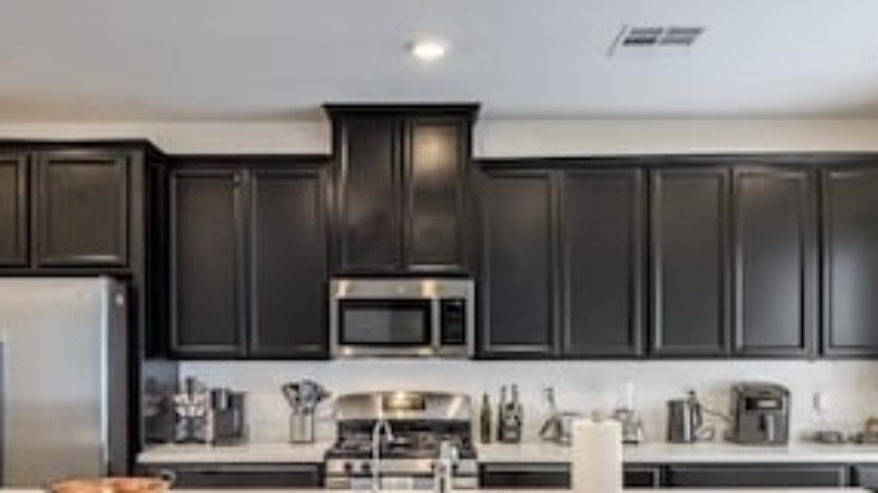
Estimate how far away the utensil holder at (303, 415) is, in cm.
493.8
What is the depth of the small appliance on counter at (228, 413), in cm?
490.2
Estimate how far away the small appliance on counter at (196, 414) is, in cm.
480.9
